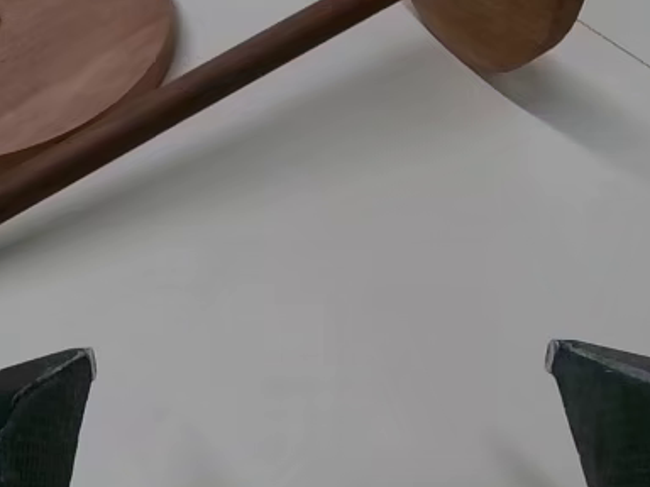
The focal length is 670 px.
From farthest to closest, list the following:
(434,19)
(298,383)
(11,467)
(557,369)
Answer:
(434,19) > (298,383) > (557,369) > (11,467)

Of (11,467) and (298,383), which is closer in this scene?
(11,467)

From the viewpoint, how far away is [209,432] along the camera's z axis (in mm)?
164

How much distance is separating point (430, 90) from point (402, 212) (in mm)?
58

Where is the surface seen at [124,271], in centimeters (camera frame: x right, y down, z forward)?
(-6.0, 0.8, 19.4)

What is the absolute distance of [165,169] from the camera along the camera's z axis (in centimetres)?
21.8

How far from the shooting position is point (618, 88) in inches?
10.26

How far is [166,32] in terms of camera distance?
0.246 metres

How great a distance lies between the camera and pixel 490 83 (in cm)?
25.7

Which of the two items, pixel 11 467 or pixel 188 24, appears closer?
pixel 11 467

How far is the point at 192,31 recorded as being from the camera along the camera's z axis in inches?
10.22

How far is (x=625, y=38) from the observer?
282 mm

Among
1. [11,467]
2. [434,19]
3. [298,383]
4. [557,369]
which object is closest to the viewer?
[11,467]

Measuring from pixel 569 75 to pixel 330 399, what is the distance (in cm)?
16.3

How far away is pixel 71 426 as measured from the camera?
0.088 meters

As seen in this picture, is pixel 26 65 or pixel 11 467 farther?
pixel 26 65

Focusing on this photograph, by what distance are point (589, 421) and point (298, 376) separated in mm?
95

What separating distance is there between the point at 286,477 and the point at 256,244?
0.074 meters

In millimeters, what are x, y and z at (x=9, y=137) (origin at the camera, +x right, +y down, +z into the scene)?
(-102, -35, 210)

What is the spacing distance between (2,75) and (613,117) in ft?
0.704

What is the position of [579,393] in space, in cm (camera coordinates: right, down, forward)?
(3.6, 2.1, 9.7)

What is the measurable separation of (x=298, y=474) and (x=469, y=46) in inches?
6.56

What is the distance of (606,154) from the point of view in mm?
239
